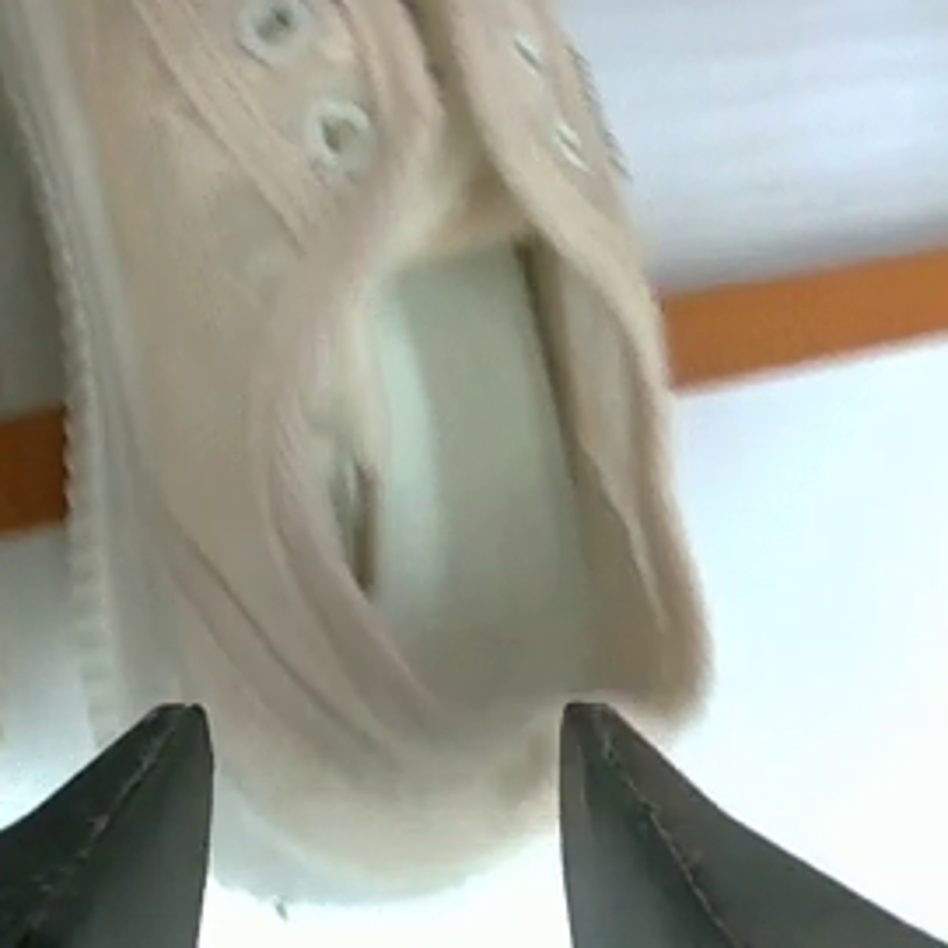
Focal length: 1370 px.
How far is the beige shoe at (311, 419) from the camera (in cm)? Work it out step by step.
Actual size ≈ 7.9 cm
Opposite edges: (75, 461), (664, 358)
Size in pixels = √((664 − 75)² + (461 − 358)²) = 598 px
Depth = focal length × actual size ÷ size in pixels = 1370 × 7.9 ÷ 598 = 18.1 cm
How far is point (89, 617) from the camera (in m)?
0.193
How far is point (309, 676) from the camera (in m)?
0.166
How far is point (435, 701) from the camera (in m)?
0.167
